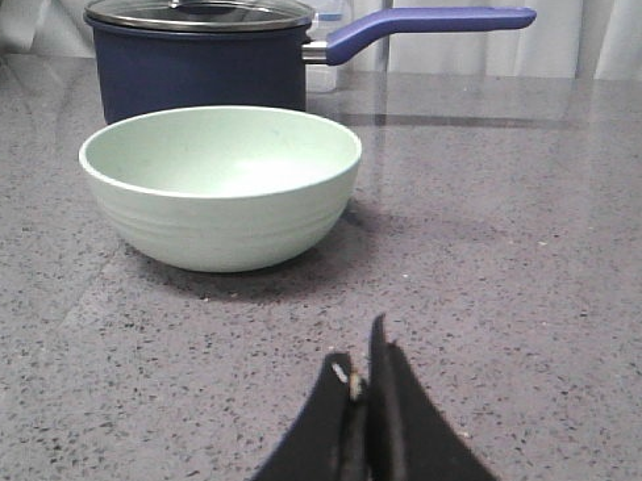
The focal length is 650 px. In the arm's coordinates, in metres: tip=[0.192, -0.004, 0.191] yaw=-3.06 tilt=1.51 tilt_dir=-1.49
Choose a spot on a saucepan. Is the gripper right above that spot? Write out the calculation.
Saucepan: pixel (201, 41)
Spot straight below the gripper: below the picture
Error right in the picture ≈ -0.104 m
Error up in the picture ≈ 0.348 m
Picture right, in the arm's axes = (cos(yaw), sin(yaw)) = (cos(-3.06), sin(-3.06)) = (-0.997, -0.082)
Picture up, in the arm's axes = (-sin(yaw), cos(yaw)) = (0.082, -0.997)
Move = error right * picture right + error up * picture up = -0.104 * (-0.997, -0.082) + 0.348 * (0.082, -0.997) = (0.132, -0.338) m
New position = tip + move = (0.192, -0.004) + (0.132, -0.338) = (0.324, -0.342) m
Distance to move = sqrt(0.132^2 + (-0.338)^2) = 0.363 m
Lined up (within 0.02 m)? 0.363 >= 0.02, so no
